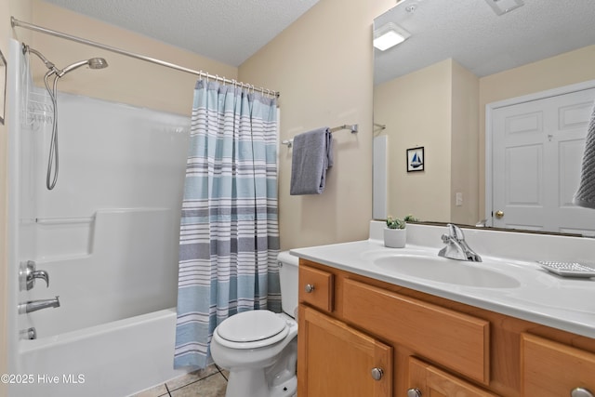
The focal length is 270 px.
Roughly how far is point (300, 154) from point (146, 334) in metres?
1.33

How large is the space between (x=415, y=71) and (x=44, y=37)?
2305 mm

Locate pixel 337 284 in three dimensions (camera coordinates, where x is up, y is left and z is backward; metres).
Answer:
(-0.29, -0.13, -0.90)

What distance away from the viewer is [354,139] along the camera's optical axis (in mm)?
1491

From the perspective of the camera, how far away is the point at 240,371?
4.13 feet

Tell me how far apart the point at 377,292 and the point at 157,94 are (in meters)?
2.25

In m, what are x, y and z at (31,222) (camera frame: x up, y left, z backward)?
(-0.13, 1.41, -1.41)

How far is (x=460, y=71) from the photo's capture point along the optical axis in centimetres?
113

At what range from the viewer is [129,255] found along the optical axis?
192 centimetres

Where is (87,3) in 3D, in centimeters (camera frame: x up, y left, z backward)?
(128, 137, -175)

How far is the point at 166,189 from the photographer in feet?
6.88

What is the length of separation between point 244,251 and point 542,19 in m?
1.78

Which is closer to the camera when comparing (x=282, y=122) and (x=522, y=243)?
(x=522, y=243)

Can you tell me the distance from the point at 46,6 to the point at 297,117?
5.88 feet

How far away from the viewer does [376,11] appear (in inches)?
54.6

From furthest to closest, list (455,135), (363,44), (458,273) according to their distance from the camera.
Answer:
1. (363,44)
2. (455,135)
3. (458,273)

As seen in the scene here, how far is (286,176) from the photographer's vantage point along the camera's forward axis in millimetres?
1980

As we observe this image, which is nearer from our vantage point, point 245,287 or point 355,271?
point 355,271

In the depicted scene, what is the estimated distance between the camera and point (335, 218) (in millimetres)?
1588

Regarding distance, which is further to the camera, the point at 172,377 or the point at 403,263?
the point at 172,377

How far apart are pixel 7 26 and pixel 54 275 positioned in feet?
4.48

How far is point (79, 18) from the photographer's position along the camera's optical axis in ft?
6.10

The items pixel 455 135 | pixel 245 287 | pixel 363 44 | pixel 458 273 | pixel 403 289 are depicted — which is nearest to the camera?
pixel 403 289
